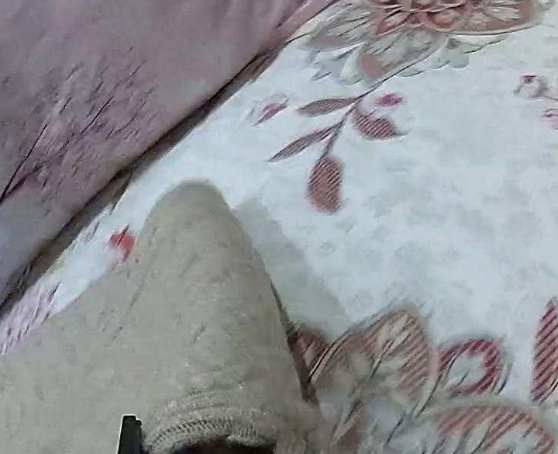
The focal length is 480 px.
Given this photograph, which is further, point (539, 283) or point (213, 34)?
point (213, 34)

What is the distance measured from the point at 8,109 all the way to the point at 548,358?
0.917ft

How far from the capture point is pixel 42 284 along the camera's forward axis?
0.282 metres

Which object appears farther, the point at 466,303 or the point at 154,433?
the point at 466,303

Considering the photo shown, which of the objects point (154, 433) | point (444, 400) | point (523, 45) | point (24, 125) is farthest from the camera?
point (24, 125)

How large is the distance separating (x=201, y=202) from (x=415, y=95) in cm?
11.1

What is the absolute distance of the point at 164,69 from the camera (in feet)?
0.890

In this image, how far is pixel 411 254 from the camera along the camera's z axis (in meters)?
0.164

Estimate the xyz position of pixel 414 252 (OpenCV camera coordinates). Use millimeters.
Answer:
(48, 7, 163)

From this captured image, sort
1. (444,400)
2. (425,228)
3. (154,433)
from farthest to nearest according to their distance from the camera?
(425,228)
(444,400)
(154,433)

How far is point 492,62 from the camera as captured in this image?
197 millimetres

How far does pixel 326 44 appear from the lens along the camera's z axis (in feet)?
0.928

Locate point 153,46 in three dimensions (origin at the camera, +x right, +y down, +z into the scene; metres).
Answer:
(-0.067, -0.108, 0.262)

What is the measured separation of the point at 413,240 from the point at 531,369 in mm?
64

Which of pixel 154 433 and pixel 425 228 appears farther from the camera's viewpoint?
pixel 425 228

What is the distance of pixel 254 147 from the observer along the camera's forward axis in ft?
0.847

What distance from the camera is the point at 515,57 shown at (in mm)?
191

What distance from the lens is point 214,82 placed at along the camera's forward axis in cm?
29.3

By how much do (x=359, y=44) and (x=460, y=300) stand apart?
175mm

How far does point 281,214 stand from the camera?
0.699 ft

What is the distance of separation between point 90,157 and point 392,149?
180 mm

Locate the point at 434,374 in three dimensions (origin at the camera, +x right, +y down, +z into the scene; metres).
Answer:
(0.048, 0.041, 0.133)

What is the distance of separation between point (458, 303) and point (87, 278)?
20.6 cm
